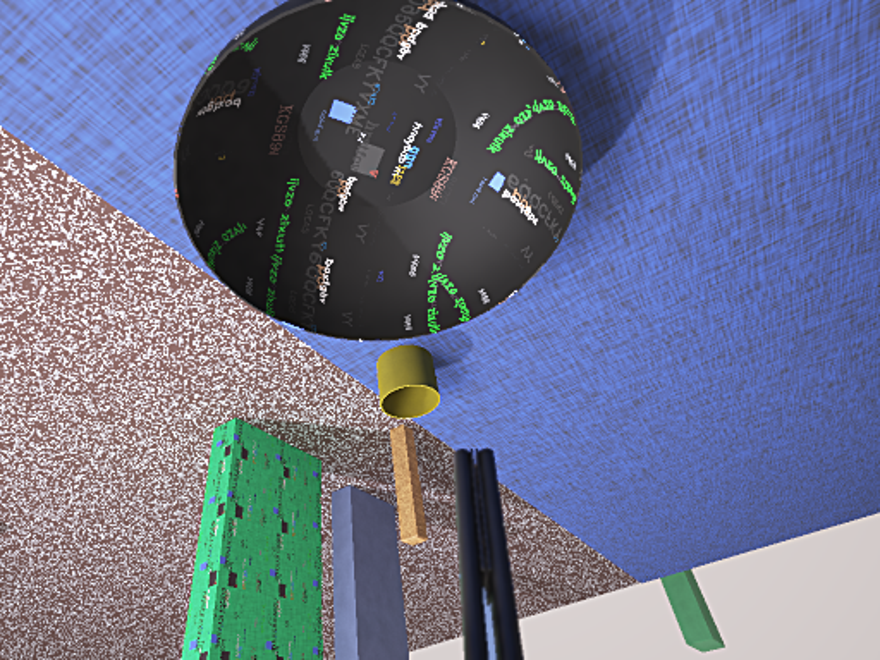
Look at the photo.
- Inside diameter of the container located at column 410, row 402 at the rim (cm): 5.1 cm
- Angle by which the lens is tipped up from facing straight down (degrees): 50°
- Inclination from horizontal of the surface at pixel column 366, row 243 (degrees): 37°
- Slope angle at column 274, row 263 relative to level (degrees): 58°
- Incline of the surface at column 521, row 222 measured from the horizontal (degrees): 60°
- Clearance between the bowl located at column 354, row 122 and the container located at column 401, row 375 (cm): 10.5 cm
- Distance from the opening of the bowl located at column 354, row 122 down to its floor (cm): 7.3 cm
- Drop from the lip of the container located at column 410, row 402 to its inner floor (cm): 4.0 cm
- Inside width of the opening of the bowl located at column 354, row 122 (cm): 20.5 cm
